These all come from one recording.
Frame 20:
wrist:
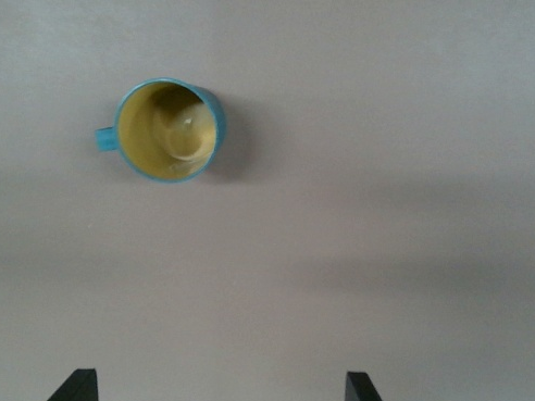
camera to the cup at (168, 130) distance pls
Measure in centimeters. approximately 42.4 centimeters
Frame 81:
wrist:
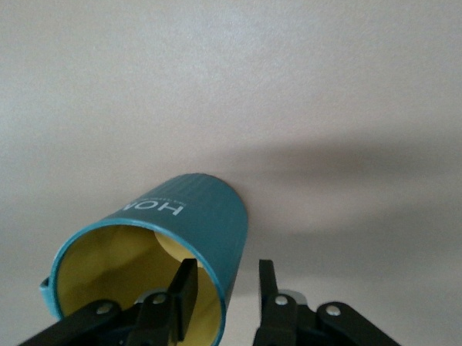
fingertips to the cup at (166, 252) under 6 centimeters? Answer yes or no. no
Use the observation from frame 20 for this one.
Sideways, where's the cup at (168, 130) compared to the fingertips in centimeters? 7.3 centimeters to the left
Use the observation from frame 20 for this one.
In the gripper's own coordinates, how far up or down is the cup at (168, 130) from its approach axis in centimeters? 12.6 centimeters up
